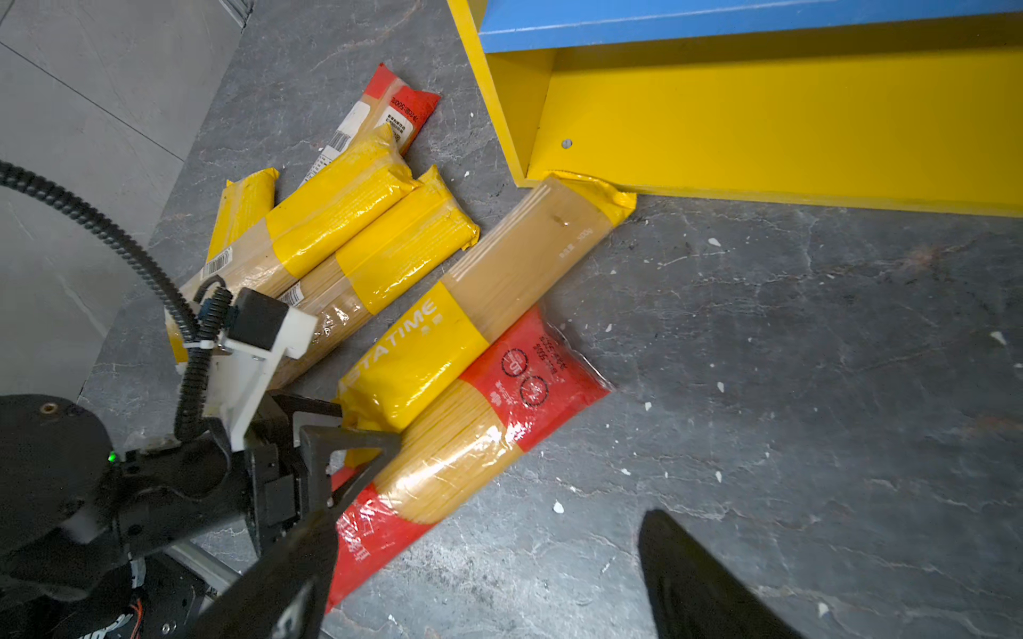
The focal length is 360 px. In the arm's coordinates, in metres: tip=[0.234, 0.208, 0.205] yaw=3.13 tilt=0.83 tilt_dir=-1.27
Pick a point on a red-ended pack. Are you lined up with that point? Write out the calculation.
Red-ended pack: pixel (530, 384)
Spot straight below the gripper: (568, 470)
Offset right in the picture ≈ -0.020 m
Offset up in the picture ≈ 0.057 m
Picture right, in the arm's axes = (cos(yaw), sin(yaw)) = (cos(3.13), sin(3.13)) = (-1.000, 0.012)
Picture up, in the arm's axes = (-sin(yaw), cos(yaw)) = (-0.012, -1.000)
Move = offset right × picture right + offset up × picture up = -0.020 × (-1.000, 0.012) + 0.057 × (-0.012, -1.000) = (0.019, -0.057) m
New position = tip + move = (0.234, 0.208) + (0.019, -0.057) = (0.253, 0.151) m
Length of the move = √(0.019² + (-0.057)²) = 0.060 m
Lined up (within 0.02 m)? 0.060 ≥ 0.02, so no
